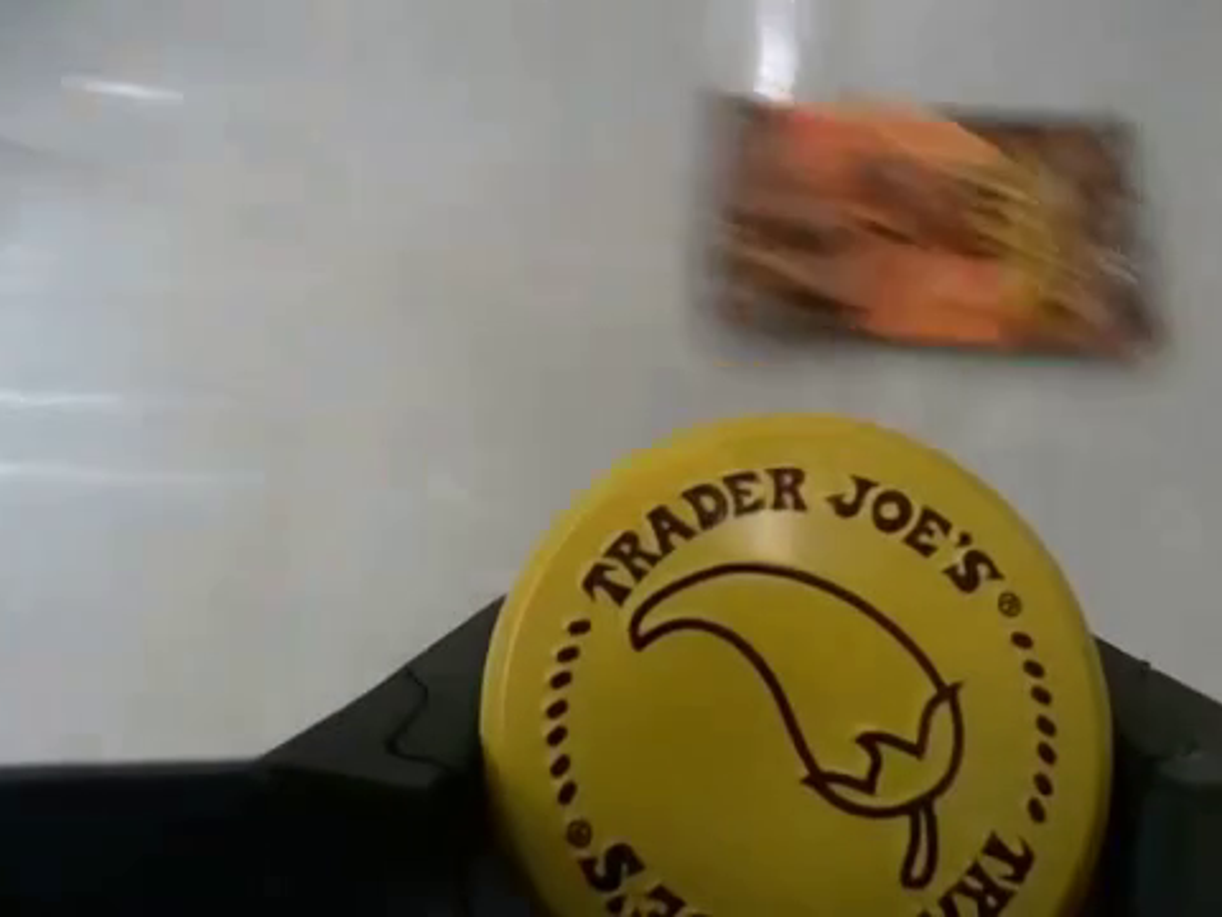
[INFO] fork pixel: fork not visible
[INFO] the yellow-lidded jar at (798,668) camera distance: 6.6 centimeters
